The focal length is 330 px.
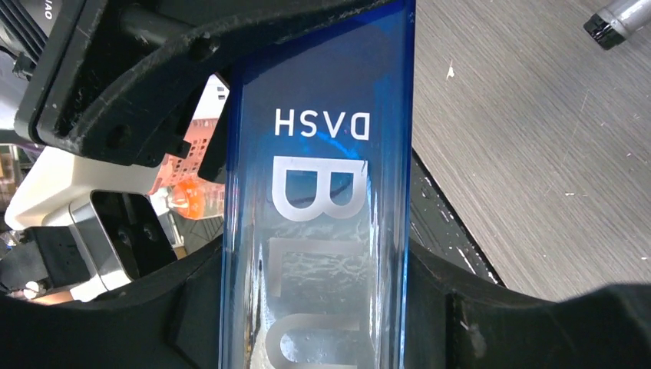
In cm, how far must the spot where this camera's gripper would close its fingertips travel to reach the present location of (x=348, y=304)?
5.0

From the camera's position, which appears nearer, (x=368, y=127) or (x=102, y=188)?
(x=368, y=127)

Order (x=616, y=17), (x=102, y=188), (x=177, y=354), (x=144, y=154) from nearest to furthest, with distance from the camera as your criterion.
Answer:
(x=177, y=354) → (x=144, y=154) → (x=102, y=188) → (x=616, y=17)

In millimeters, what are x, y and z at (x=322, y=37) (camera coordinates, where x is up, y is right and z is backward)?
(46, 0, -100)

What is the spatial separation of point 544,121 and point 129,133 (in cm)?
38.6

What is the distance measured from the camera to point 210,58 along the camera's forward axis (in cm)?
8.8

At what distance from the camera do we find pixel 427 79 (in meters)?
0.433

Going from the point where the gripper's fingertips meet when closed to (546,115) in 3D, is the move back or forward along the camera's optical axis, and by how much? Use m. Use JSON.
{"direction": "forward", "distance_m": 0.192}

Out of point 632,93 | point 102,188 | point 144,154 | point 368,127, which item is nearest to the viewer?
point 368,127

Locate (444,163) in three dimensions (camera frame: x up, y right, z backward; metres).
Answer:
(0.033, 0.160, -0.433)

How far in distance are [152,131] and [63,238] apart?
7.3 centimetres

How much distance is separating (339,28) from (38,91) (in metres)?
0.080

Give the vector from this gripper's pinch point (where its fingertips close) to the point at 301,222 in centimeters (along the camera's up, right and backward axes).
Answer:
(0.8, -0.3, 4.7)

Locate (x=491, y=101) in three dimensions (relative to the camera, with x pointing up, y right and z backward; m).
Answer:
(0.100, 0.196, -0.380)

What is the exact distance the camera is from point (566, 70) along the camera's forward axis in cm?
32.4

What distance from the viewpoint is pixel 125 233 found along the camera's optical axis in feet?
0.473

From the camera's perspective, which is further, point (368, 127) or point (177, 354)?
point (368, 127)

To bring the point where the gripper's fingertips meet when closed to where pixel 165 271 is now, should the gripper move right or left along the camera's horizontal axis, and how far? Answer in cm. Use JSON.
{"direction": "left", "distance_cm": 3.9}

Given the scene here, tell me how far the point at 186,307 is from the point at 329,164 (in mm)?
54

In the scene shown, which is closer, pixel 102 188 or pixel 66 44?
pixel 66 44

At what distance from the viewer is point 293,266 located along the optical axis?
10.4cm

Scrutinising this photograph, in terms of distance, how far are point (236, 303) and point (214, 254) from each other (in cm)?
1.8

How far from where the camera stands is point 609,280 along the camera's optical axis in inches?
12.64

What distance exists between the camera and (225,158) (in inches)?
6.51

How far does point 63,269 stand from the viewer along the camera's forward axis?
0.125 m

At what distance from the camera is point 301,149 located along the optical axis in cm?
10.1

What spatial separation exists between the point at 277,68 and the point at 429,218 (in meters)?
0.398
